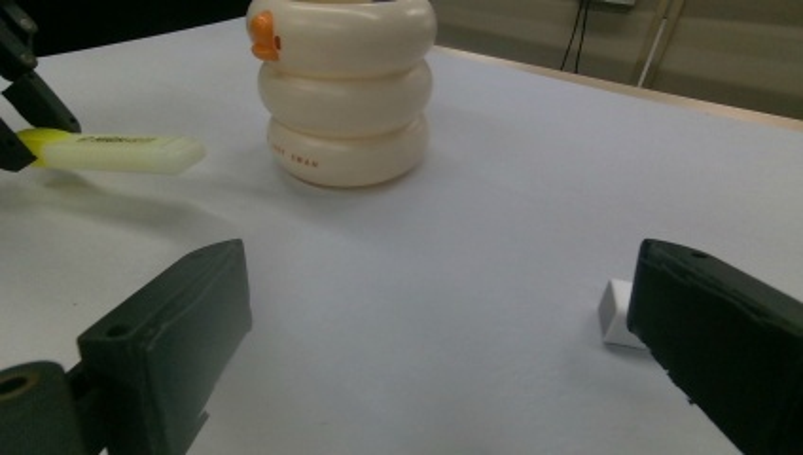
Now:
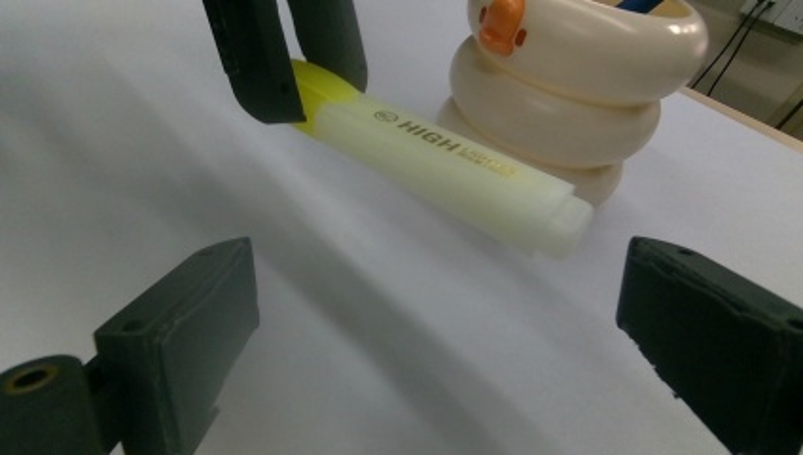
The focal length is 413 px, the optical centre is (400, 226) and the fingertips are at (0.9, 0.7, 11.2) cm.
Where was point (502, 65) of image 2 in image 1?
[283, 69]
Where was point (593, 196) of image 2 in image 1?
[403, 155]
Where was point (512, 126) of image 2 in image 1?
[309, 114]
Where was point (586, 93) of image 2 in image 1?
[349, 72]
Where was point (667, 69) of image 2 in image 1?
[408, 38]
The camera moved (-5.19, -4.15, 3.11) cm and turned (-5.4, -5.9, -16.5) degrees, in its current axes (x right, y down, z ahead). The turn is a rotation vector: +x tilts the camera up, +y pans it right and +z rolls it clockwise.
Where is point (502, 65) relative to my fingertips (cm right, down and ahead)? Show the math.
Same point in image 1: (283, 69)
Lens distortion: small
With the camera's turn undone = (283, 69) rotated by (5.4, 5.9, 16.5) degrees = (379, 5)
Parallax in x = 379 - 502 = -123 px
Pixels from centre = 379 - 400 = -21 px
Depth = (focal length * move right - pixels from centre * move ahead) / parallax = (413 * (-5.19) - (-21) * 3.11) / (-123) = (-2143.47 - (-65.31)) / (-123) = -2078.16 / (-123) = 16.9 cm
Right of the camera = (x - centre x) * depth / focal length = (502 - 400) * 16.9 / 413 = 4.2 cm
Down from the camera = (y - centre y) * depth / focal length = (65 - 226) * 16.9 / 413 = -6.6 cm
From the fingertips = (right, down, depth) - fingertips = (4.2, -6.6, 16.9) - (0.9, 0.7, 11.2) = (3.3, -7.3, 5.7) cm
Between the fingers? no
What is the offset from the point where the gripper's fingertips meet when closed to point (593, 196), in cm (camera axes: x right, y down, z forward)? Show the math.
Same point in image 1: (403, 155)
Lens distortion: small
With the camera's turn undone = (403, 155) rotated by (5.4, 5.9, 16.5) degrees = (472, 124)
Parallax in x = 472 - 593 = -121 px
Pixels from centre = 472 - 400 = 72 px
Depth = (focal length * move right - pixels from centre * move ahead) / parallax = (413 * (-5.19) - 72 * 3.11) / (-121) = (-2143.47 - 223.92) / (-121) = -2367.39 / (-121) = 19.6 cm
Right of the camera = (x - centre x) * depth / focal length = (593 - 400) * 19.6 / 413 = 9.2 cm
Down from the camera = (y - centre y) * depth / focal length = (196 - 226) * 19.6 / 413 = -1.4 cm
From the fingertips = (right, down, depth) - fingertips = (9.2, -1.4, 19.6) - (0.9, 0.7, 11.2) = (8.3, -2.1, 8.4) cm
Between the fingers? no
